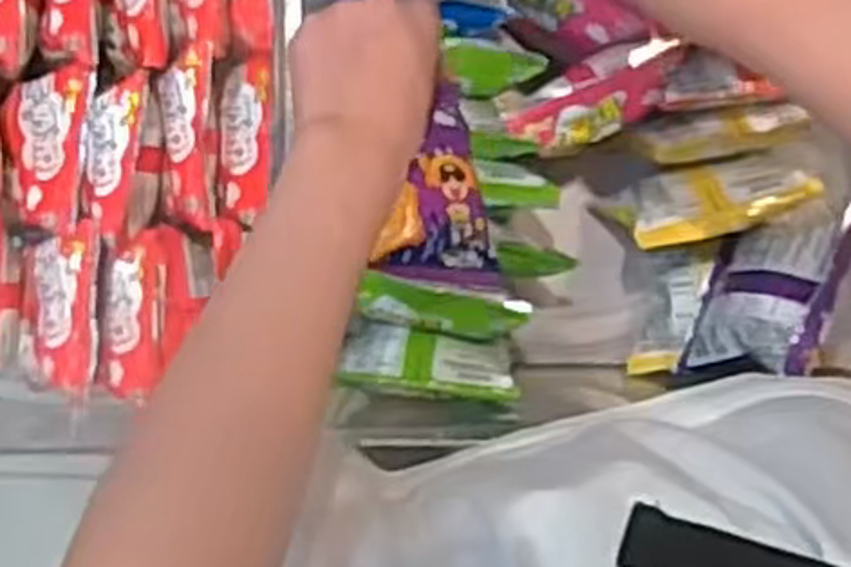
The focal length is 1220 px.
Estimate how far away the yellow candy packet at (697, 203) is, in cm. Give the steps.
Endpoints: (601, 221), (819, 173)
Real size ≈ 11.5 cm
Apparent size = √((819 − 601)² + (221 − 173)²) = 223 px
Distance from the camera = focal length × real size / apparent size = 1220 × 11.5 / 223 = 62.9 cm
